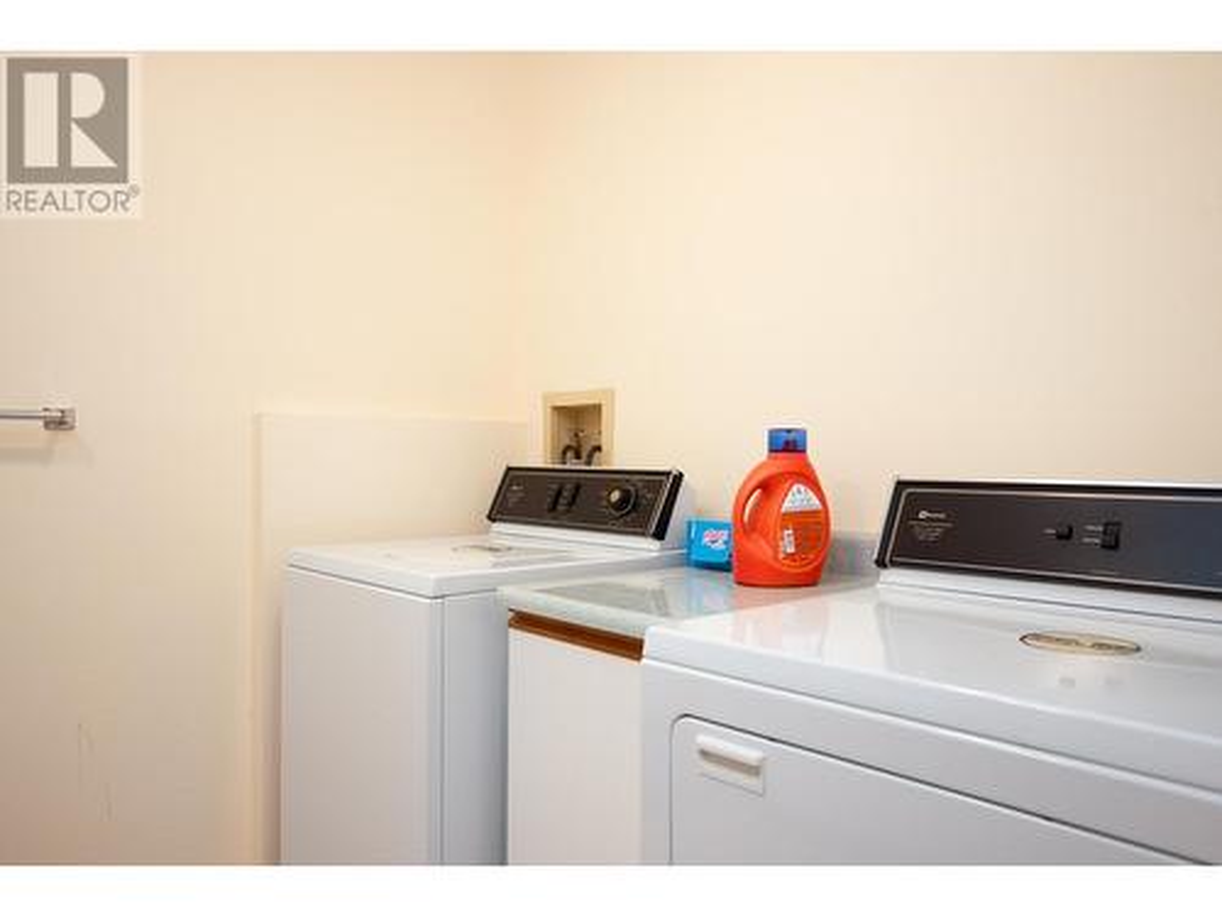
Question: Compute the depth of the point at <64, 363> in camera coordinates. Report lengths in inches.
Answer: 91.2

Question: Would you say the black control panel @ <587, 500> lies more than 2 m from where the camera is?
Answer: Yes.

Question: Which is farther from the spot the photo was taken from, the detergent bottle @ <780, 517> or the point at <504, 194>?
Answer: point at <504, 194>

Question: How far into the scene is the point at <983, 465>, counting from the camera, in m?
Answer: 2.035

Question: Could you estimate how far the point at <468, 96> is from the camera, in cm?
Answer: 284.8

